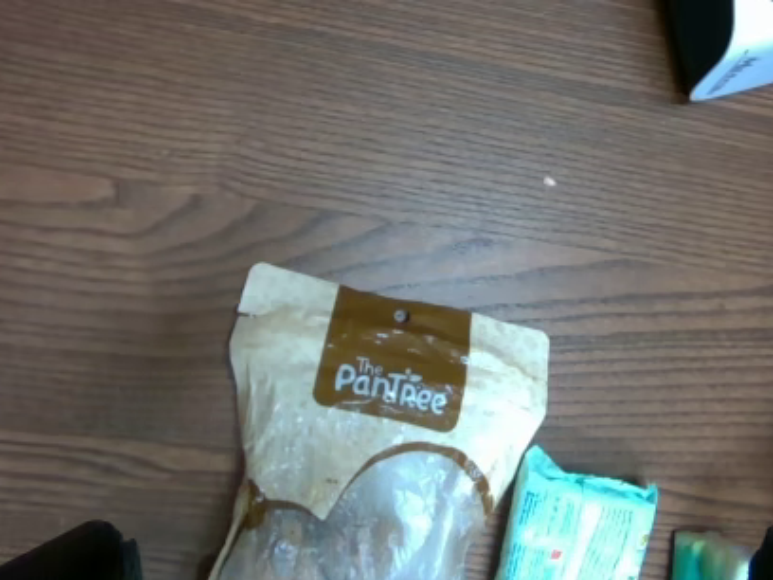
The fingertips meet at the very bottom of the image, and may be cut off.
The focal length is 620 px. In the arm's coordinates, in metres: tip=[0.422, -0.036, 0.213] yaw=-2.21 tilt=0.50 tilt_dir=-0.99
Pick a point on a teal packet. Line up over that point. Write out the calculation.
Teal packet: pixel (580, 524)
Where the gripper would land: (346, 421)
Offset right in the image ~ 0.116 m
Offset up in the image ~ -0.053 m
Image right, in the arm's axes = (cos(yaw), sin(yaw)) = (cos(-2.21), sin(-2.21)) = (-0.597, -0.803)
Image up, in the arm's axes = (-sin(yaw), cos(yaw)) = (0.803, -0.597)
Move = offset right * image right + offset up * image up = 0.116 * (-0.597, -0.803) + (-0.053) * (0.803, -0.597) = (-0.112, -0.062) m
Target = tip + move = (0.422, -0.036) + (-0.112, -0.062) = (0.310, -0.098) m
Distance to move = sqrt((-0.112)**2 + (-0.062)**2) = 0.128 m
Lined up to begin with (within 0.02 m)? 0.128 >= 0.02, so no
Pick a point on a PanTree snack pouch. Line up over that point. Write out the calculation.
PanTree snack pouch: pixel (395, 387)
Where the gripper would land: (346, 421)
Offset right in the image ~ 0.023 m
Offset up in the image ~ 0.015 m
Image right, in the arm's axes = (cos(yaw), sin(yaw)) = (cos(-2.21), sin(-2.21)) = (-0.597, -0.803)
Image up, in the arm's axes = (-sin(yaw), cos(yaw)) = (0.803, -0.597)
Move = offset right * image right + offset up * image up = 0.023 * (-0.597, -0.803) + 0.015 * (0.803, -0.597) = (-0.002, -0.027) m
Target = tip + move = (0.422, -0.036) + (-0.002, -0.027) = (0.420, -0.063) m
Distance to move = sqrt((-0.002)**2 + (-0.027)**2) = 0.027 m
Lined up to begin with (within 0.02 m)? 0.027 >= 0.02, so no
